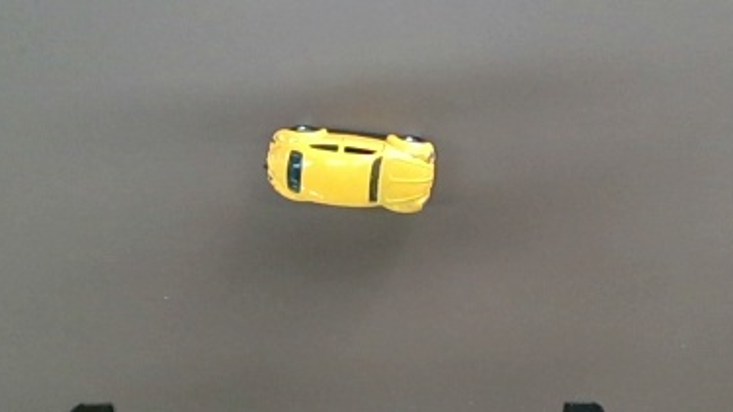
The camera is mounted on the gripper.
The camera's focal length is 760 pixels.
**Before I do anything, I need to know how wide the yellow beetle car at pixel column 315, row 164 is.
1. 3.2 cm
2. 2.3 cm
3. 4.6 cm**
3.

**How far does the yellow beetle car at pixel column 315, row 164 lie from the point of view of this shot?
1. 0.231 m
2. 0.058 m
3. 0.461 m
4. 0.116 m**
3.

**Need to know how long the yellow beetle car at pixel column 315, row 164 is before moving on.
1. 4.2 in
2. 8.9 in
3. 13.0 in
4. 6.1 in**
1.

